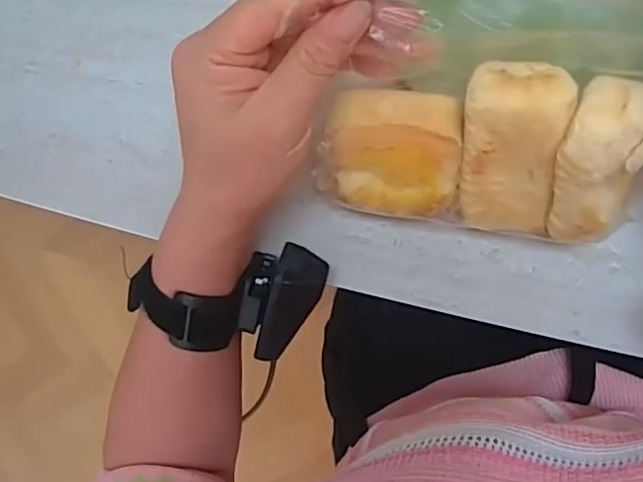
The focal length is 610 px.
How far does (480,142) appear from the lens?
0.864 ft

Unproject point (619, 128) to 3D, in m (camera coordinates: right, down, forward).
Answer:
(0.125, -0.050, 0.233)

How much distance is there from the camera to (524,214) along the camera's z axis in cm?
29.5

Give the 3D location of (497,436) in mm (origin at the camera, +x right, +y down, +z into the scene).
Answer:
(72, 83, 239)

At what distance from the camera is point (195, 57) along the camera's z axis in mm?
235

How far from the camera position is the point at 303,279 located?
1.082 feet

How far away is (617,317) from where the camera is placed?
1.072ft

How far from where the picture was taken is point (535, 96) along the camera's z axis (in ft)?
0.80

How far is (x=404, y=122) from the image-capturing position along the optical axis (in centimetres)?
27.4

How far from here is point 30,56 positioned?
14.81 inches

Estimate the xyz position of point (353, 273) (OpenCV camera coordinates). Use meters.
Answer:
(0.018, 0.019, 0.349)

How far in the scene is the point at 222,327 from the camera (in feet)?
1.06
